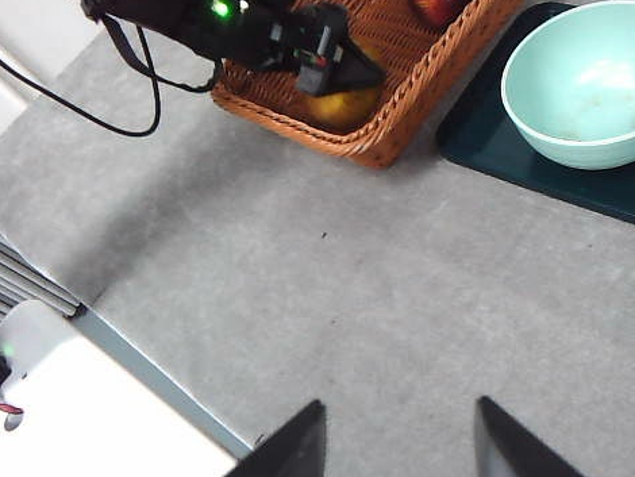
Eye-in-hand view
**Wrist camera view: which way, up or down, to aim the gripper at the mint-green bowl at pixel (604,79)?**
up

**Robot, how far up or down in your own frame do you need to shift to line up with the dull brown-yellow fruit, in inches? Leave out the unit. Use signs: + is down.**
-0.6

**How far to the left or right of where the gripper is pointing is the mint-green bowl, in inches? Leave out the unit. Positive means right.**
5.7

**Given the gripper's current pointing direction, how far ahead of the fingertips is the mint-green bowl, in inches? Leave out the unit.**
13.6

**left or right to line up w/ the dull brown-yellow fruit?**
left

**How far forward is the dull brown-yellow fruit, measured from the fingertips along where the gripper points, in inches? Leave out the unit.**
15.5

